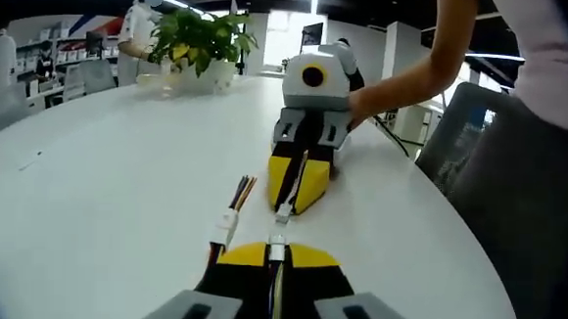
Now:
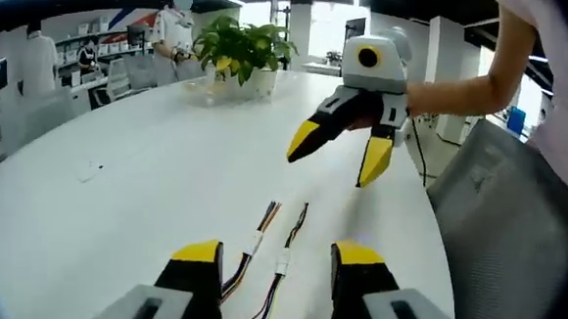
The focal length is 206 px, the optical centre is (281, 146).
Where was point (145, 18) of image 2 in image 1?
[105, 25]
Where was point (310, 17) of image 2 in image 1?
[267, 26]
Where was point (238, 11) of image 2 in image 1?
hidden
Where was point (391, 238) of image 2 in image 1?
[401, 206]
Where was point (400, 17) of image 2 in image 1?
[357, 24]
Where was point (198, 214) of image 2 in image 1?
[145, 196]
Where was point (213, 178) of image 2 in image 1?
[166, 157]
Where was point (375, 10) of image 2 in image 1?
[332, 17]
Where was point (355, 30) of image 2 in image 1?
[311, 36]
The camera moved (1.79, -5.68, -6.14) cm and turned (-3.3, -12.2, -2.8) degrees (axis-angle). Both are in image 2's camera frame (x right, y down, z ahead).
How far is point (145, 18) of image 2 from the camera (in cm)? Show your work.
Same point in image 1: (105, 25)
Lens distortion: too large to triangulate
Depth: about 366.4 cm
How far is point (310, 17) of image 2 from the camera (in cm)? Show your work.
Same point in image 1: (267, 26)
Lens distortion: too large to triangulate
Depth: about 466.1 cm
